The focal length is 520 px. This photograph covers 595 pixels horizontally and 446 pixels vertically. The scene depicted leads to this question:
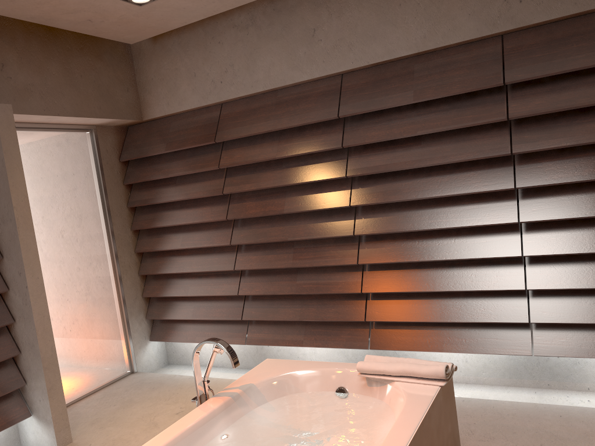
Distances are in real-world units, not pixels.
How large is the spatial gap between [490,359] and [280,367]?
151 cm

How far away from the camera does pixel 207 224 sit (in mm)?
3971

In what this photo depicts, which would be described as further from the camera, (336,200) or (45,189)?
(45,189)

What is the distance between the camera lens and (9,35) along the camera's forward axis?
320cm

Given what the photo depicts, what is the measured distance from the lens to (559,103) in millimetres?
2676

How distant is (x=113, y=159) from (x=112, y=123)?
290mm

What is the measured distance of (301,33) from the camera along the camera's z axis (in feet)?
11.1

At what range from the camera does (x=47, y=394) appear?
9.69ft

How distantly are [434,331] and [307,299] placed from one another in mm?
898

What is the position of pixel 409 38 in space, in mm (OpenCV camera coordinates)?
(665, -1092, 3050)

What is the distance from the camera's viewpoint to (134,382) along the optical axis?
3936mm

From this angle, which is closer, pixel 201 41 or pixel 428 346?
pixel 428 346

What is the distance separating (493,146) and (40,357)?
282 centimetres

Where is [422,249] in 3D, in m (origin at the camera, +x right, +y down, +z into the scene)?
(0.76, 0.16, 3.14)

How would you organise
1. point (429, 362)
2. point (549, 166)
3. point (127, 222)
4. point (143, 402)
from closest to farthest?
point (429, 362) → point (549, 166) → point (143, 402) → point (127, 222)

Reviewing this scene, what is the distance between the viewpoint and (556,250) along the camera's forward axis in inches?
109

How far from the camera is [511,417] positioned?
2641mm

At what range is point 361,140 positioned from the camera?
10.5 feet

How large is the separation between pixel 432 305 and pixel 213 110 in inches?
82.7

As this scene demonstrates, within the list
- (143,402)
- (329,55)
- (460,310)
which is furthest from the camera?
(143,402)

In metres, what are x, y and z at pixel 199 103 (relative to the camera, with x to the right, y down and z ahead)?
(-0.73, -0.89, 3.84)

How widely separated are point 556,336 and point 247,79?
2.54 metres

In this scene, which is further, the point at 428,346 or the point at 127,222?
the point at 127,222
